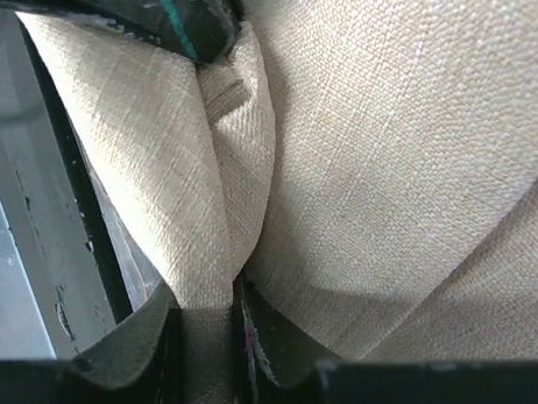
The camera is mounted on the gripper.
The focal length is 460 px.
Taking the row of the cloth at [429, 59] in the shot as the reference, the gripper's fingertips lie below it.
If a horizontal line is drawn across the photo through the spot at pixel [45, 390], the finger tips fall above it.
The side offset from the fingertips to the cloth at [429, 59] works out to 42 millimetres to the right.
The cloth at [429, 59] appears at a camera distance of 84 millimetres.
